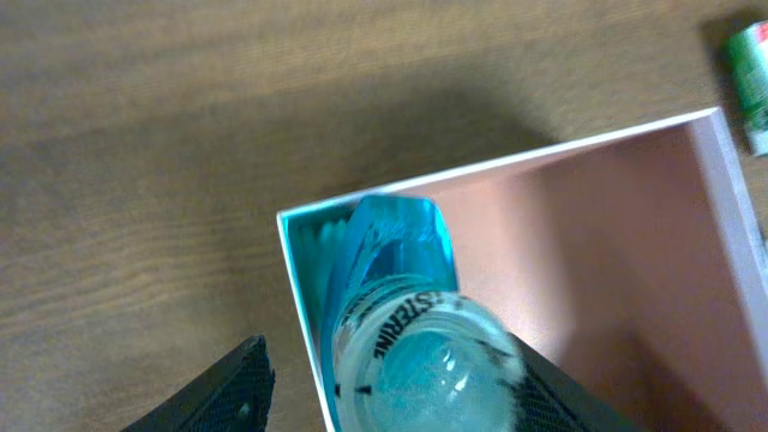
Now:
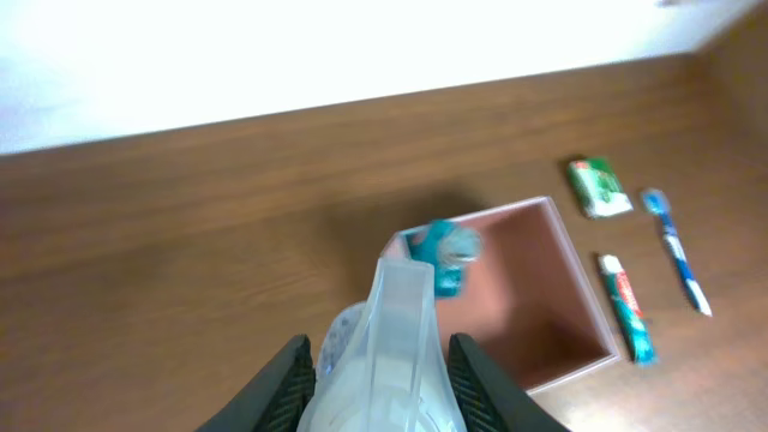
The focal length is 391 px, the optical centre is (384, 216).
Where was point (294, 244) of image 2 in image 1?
[104, 201]
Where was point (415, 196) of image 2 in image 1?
[382, 94]
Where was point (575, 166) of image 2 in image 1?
[753, 28]
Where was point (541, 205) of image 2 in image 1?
[693, 131]
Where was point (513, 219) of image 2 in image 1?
[596, 153]
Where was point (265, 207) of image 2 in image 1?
[40, 116]
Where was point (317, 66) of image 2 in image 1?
out of view
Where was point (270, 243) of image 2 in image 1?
[50, 198]
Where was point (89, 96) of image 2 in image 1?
out of view
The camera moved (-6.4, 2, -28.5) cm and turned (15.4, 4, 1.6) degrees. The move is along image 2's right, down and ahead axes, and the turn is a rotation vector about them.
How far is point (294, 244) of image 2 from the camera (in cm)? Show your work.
Match in image 1: (104, 201)
Lens distortion: small
Corrected for the turn = (104, 201) rotated by (-15.4, -4, -1.6) degrees = (52, 319)
Disparity in x = 52 - 294 = -242 px
Pixels from centre = 52 - 384 = -332 px
Depth = (focal length · move right - pixels from centre · move ahead) / disparity = (391 · (-6.4) - (-332) · (-28.5)) / (-242) = (-2502.4 - 9462) / (-242) = -11964.4 / (-242) = 49.4 cm
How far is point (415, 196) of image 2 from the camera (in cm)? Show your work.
Match in image 1: (382, 94)
Lens distortion: small
Corrected for the turn = (382, 94) rotated by (-15.4, -4, -1.6) degrees = (353, 203)
Disparity in x = 353 - 415 = -62 px
Pixels from centre = 353 - 384 = -31 px
Depth = (focal length · move right - pixels from centre · move ahead) / disparity = (391 · (-6.4) - (-31) · (-28.5)) / (-62) = (-2502.4 - 883.5) / (-62) = -3385.9 / (-62) = 54.6 cm
